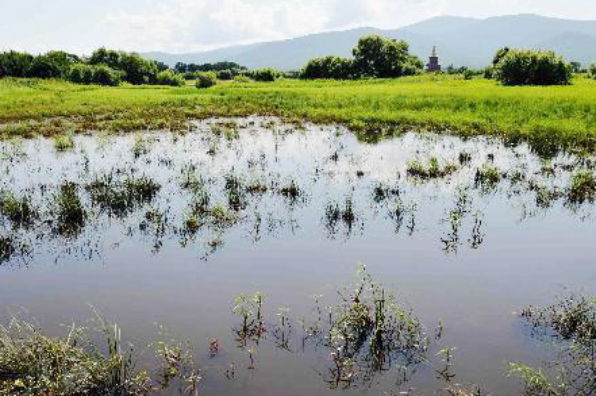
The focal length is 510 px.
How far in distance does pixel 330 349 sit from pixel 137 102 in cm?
4795

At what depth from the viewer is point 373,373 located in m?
7.05

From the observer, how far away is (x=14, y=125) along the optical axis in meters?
34.4

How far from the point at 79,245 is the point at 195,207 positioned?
3.72 meters

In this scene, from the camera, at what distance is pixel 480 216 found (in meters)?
14.1

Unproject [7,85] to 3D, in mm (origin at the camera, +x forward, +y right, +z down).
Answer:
(78023, -44943, -17339)

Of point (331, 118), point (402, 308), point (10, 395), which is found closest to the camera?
point (10, 395)

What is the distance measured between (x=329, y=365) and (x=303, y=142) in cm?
2124

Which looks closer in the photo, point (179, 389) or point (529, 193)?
point (179, 389)

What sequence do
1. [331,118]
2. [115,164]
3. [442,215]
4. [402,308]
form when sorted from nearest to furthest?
[402,308], [442,215], [115,164], [331,118]

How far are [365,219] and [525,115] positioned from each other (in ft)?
78.5

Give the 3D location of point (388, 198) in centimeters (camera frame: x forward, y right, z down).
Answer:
(1602, 284, 0)

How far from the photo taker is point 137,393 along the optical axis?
21.3ft

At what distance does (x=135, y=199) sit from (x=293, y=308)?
344 inches

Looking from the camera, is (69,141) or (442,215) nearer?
(442,215)

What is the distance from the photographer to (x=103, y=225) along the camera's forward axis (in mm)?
13482

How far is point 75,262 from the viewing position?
11.0m

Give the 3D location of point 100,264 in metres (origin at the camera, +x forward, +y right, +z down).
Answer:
(10.90, -4.27, 1.43)

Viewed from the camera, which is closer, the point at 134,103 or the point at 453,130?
the point at 453,130

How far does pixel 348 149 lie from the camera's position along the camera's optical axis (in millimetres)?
25473

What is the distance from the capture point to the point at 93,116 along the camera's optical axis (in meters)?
39.9

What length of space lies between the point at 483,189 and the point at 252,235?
27.9ft

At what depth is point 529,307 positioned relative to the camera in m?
8.88
